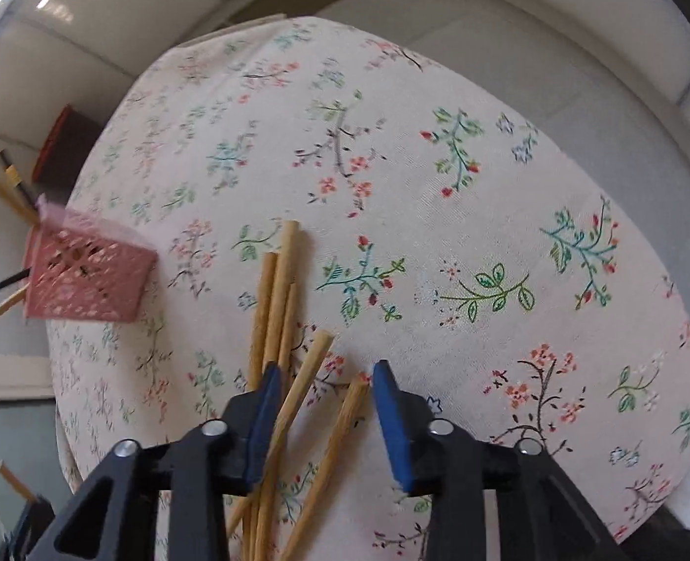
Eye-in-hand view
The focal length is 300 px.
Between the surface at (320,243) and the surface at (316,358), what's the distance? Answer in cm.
approximately 5.8 cm

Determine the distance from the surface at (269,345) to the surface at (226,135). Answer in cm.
approximately 15.7 cm

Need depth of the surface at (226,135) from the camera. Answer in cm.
approximately 19.5 cm

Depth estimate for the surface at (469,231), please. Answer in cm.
approximately 12.9 cm

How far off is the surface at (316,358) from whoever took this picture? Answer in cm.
approximately 13.6 cm

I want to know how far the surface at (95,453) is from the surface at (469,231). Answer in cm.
approximately 43.3 cm

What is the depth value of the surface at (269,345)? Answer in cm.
approximately 14.9 cm

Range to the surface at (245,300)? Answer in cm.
approximately 16.6 cm

